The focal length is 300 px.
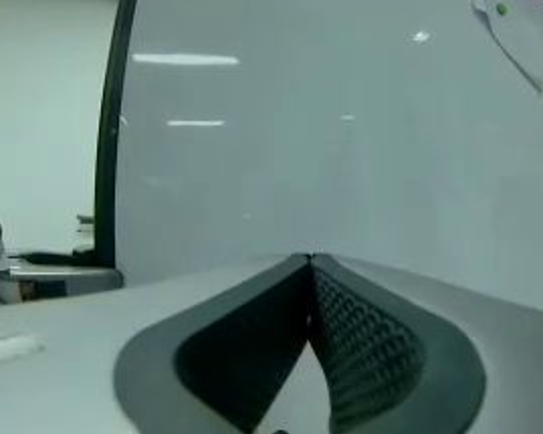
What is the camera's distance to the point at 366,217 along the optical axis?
40.3 centimetres

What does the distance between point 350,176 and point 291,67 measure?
16.4 centimetres

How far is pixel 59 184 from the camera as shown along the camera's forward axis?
1731 mm

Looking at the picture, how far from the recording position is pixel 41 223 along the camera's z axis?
1.708 m

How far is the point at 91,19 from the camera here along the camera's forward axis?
1675mm

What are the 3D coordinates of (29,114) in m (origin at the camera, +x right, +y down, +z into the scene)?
(-1.550, -0.523, 1.619)

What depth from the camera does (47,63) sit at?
1617 millimetres

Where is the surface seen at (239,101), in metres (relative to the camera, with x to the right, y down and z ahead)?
(-0.041, -0.133, 0.343)

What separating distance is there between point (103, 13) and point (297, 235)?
227.6 centimetres

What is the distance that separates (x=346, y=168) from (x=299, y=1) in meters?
0.249

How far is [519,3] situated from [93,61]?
7.509 feet

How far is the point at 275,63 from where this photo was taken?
13.81 inches

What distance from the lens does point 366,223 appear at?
40.3 cm

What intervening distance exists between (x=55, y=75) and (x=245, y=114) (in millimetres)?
2034

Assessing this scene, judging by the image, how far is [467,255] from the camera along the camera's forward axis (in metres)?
0.458

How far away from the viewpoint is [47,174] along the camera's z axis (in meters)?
1.700

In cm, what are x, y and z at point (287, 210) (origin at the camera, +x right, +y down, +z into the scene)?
(1.9, -0.7, 37.1)

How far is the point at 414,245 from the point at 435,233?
0.042 metres
